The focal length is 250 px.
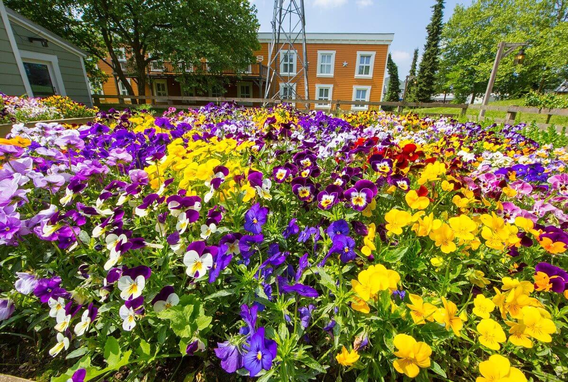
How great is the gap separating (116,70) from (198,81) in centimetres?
528

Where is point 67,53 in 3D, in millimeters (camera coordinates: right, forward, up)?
(-9586, 11156, 6104)

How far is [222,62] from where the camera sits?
1648 cm

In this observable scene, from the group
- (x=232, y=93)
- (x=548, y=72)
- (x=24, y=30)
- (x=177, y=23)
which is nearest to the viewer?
(x=24, y=30)

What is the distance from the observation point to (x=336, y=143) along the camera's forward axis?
2.40 metres

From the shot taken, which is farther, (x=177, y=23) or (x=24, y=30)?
(x=177, y=23)

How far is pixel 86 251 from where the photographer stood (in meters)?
1.21

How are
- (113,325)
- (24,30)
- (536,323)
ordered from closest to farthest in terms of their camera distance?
(536,323) → (113,325) → (24,30)

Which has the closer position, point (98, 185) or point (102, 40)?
point (98, 185)

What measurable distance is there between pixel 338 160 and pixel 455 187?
2.56 ft

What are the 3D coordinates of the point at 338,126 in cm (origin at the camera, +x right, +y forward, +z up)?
(82, 375, 96)

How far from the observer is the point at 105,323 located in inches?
44.8

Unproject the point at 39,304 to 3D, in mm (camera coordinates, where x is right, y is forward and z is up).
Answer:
(-1276, 1315, -591)

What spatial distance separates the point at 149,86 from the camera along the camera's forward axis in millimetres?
21047

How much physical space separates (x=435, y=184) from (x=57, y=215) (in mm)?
2169

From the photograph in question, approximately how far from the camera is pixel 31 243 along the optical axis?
144 cm

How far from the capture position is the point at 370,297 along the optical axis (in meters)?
0.97

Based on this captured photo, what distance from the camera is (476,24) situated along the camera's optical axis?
3316 cm

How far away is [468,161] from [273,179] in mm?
1760

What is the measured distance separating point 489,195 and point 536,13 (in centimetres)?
4613

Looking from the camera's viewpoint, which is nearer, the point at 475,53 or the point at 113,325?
the point at 113,325

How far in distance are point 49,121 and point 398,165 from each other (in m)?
7.56

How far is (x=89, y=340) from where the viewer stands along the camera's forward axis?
42.5 inches
